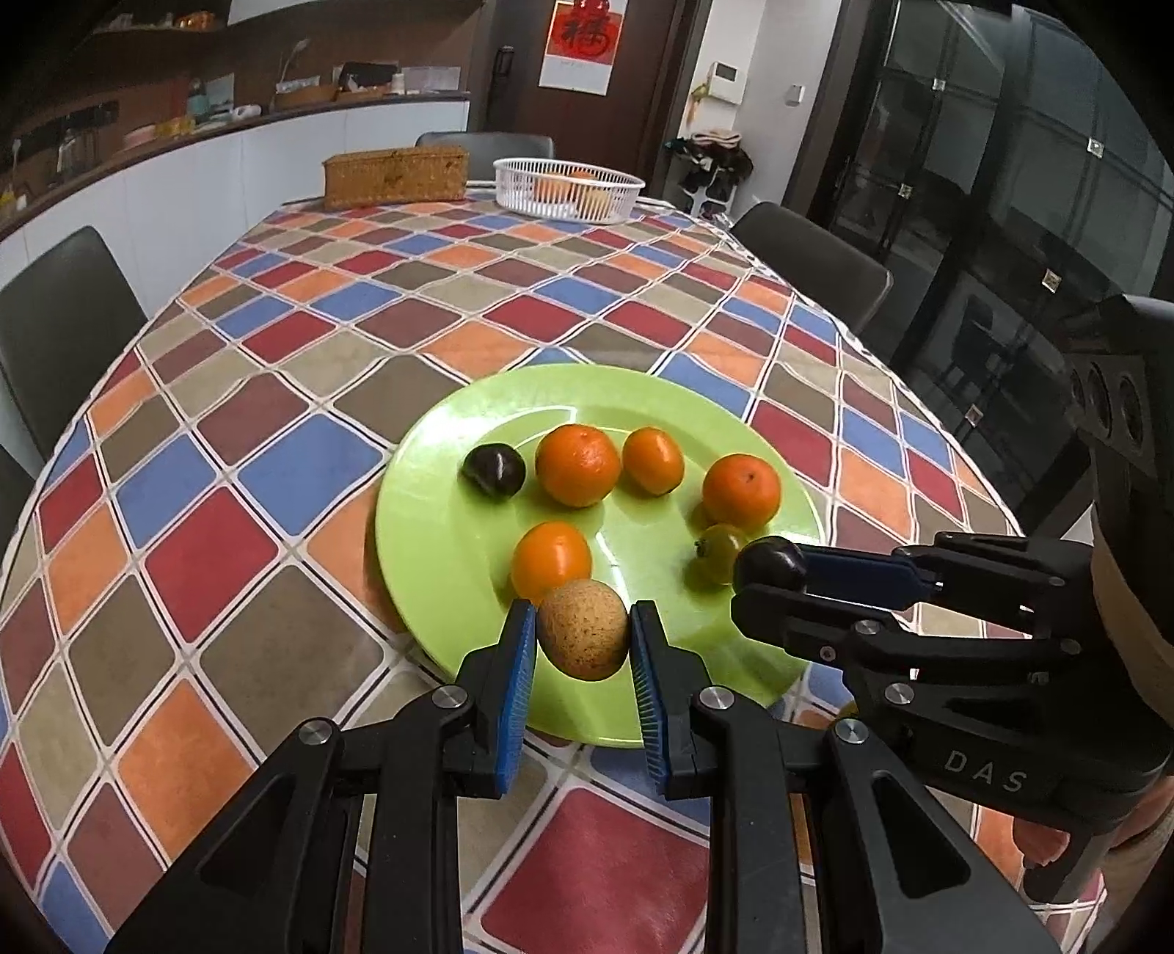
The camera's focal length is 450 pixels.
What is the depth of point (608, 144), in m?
1.749
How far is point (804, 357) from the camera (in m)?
0.417
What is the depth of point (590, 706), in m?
0.144
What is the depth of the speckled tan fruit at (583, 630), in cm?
11.9
